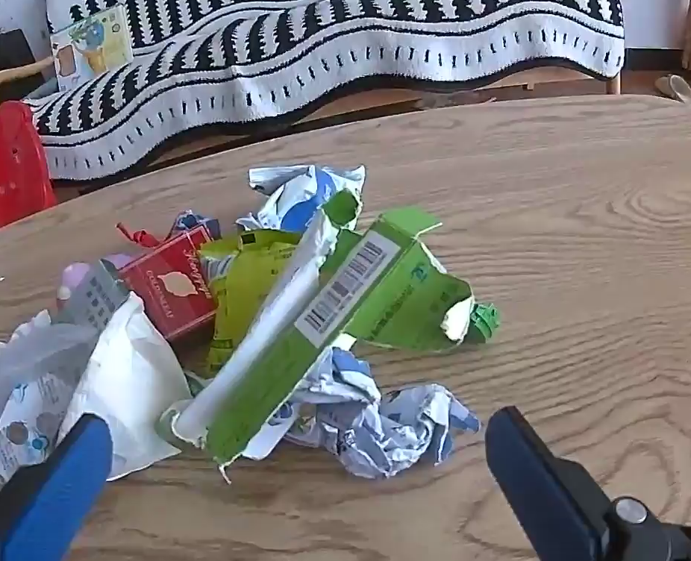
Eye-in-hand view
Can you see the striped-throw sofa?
Yes
